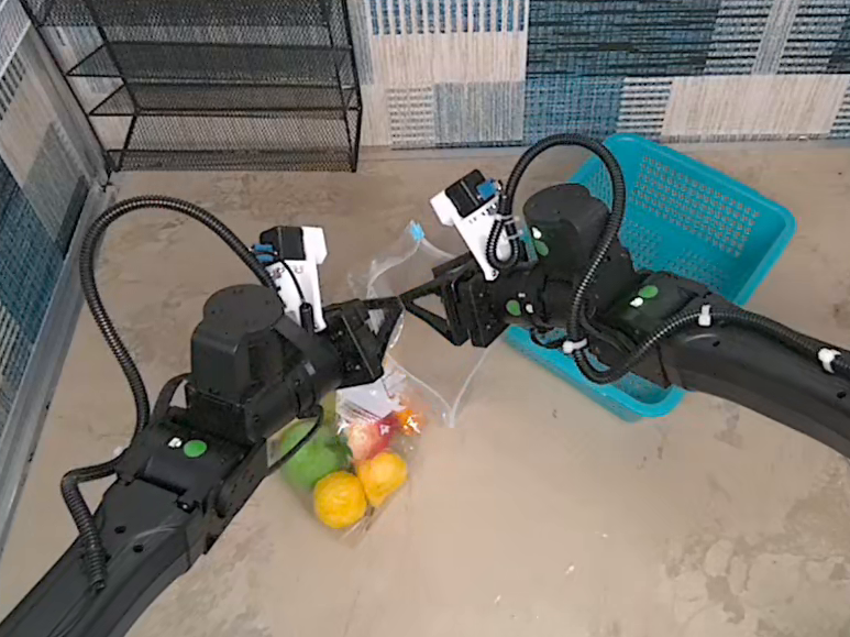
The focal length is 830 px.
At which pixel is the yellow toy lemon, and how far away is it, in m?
(384, 475), 0.877 m
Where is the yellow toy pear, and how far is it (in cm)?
(340, 495), 85.2 cm
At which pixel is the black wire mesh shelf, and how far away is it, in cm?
(187, 46), 112.2 cm
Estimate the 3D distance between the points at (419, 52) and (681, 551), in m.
0.700
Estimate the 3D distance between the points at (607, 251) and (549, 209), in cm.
5.9
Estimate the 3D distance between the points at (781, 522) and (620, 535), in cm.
17.3
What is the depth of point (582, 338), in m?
0.655
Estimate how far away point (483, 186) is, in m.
0.727
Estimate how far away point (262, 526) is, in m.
0.891
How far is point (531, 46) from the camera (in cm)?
113.5
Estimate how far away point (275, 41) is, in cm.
112.1
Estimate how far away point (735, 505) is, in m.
0.897
